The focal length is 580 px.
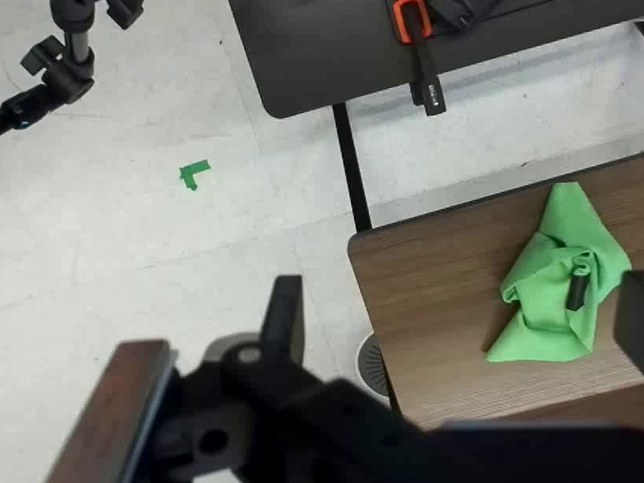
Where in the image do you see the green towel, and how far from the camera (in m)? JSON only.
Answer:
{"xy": [544, 305], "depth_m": 0.649}

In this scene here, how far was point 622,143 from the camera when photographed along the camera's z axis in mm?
1290

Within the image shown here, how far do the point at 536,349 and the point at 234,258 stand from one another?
3.050 feet

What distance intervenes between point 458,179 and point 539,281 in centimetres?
74.9

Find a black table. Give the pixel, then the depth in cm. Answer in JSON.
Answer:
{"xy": [325, 47], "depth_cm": 60.7}

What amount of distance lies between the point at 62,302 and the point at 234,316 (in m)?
0.442

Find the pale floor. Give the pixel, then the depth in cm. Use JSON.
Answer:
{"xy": [81, 277], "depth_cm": 152.8}

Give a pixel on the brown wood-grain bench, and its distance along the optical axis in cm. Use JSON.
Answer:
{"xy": [428, 293], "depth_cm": 68.7}

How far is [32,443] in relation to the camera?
1.734 meters

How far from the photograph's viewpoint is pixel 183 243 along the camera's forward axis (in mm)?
1471

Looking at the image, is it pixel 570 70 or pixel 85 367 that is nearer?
pixel 570 70

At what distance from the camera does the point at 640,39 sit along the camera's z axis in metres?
1.206

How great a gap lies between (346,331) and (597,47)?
2.978ft

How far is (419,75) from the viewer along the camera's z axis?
605 millimetres

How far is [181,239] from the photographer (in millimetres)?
1468

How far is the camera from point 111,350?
1599 mm

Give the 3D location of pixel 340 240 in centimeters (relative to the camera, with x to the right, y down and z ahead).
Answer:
(4.6, -0.2, 143.8)

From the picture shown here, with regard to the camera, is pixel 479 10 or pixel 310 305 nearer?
pixel 479 10

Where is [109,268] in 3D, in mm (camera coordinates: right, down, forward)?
(-534, 67, 1512)

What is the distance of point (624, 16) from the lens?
0.566m

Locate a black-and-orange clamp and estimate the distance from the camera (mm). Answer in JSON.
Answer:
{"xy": [427, 75], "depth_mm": 593}

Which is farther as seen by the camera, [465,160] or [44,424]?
[44,424]
